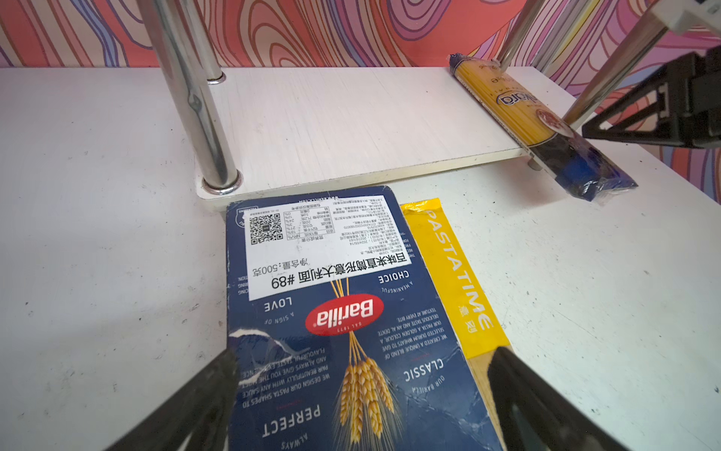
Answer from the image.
How far across, left or right, is the wide Barilla box located at (344, 343) from the jaws? [metres]
0.011 metres left.
Robot, how far forward along the gripper's pointing direction is the wide Barilla box located at (344, 343) from your fingertips?
A. 0.026 metres
B. 0.042 metres
B.
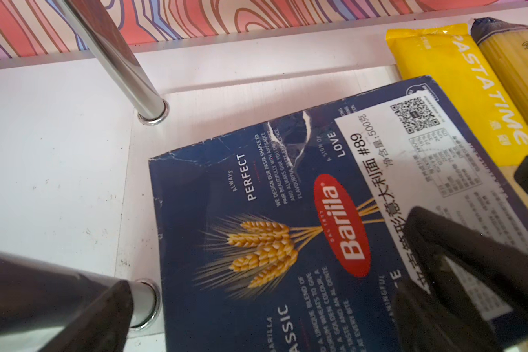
How far across, left or right, is the yellow PASTATIME bag located at (438, 52) from the jaws?
A. 0.172 metres left
B. 0.172 metres right
B.
Robot, how far forward along the gripper's pointing direction is the yellow PASTATIME bag located at (438, 52) from your fingertips?
A. 0.204 metres
B. 0.113 metres
A.
